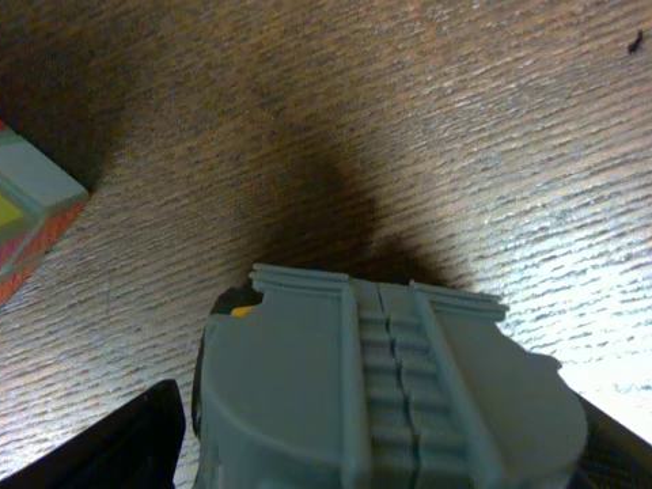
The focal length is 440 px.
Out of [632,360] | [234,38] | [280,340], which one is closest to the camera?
[280,340]

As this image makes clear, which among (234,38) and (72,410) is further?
(72,410)

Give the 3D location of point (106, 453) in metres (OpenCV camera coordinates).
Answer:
(-0.035, 0.033, 0.072)

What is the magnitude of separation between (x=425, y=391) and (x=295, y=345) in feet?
0.066

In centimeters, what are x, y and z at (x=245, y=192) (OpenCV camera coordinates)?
(-1.8, -1.2, 10.1)

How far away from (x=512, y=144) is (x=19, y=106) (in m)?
0.107

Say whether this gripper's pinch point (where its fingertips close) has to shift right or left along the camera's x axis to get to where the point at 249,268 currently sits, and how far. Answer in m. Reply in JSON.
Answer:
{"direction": "left", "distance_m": 0.022}

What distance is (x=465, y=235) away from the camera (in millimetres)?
104

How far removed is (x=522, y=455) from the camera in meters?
0.054

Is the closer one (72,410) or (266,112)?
(266,112)

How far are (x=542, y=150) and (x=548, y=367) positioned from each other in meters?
0.051

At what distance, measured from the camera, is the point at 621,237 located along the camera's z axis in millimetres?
104

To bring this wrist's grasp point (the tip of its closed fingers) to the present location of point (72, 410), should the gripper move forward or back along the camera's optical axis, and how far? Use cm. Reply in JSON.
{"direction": "forward", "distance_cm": 2.7}

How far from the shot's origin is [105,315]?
0.368ft

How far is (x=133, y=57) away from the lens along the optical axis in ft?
0.302

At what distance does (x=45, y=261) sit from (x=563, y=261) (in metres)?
0.125

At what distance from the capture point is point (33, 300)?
0.364 feet

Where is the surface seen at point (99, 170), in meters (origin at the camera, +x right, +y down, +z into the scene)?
(-0.050, -0.016, 0.100)

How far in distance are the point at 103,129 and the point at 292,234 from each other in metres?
0.047

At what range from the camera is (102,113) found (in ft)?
0.314

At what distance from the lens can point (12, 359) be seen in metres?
0.116

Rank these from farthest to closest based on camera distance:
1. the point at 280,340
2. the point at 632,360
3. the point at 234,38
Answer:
1. the point at 632,360
2. the point at 234,38
3. the point at 280,340

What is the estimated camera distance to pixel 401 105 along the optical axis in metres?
0.095

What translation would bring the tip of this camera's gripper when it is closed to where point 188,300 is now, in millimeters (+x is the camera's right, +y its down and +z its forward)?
(-38, -21, 16)

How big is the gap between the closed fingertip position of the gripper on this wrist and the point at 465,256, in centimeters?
4.5

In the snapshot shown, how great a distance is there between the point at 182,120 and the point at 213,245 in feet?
0.095

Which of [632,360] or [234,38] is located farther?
[632,360]
